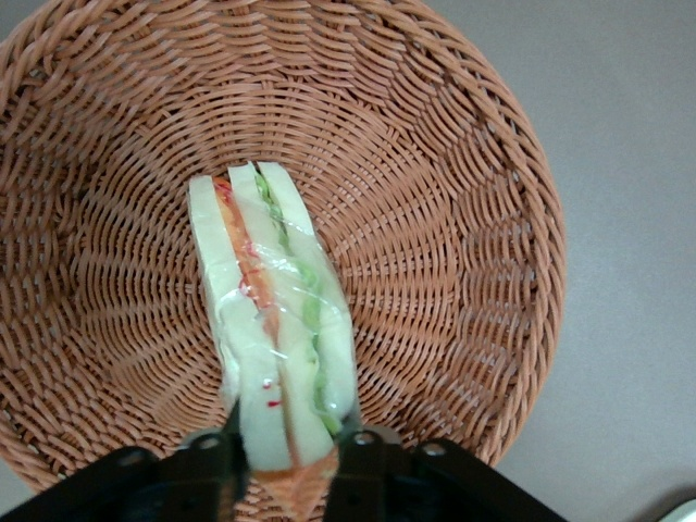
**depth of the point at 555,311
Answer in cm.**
19.4 centimetres

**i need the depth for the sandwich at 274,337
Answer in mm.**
141 millimetres

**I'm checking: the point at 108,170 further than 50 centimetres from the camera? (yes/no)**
no

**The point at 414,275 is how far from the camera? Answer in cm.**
23.3 centimetres

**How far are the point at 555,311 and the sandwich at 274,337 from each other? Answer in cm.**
13.1 centimetres

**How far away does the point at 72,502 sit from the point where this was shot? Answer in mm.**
91 millimetres

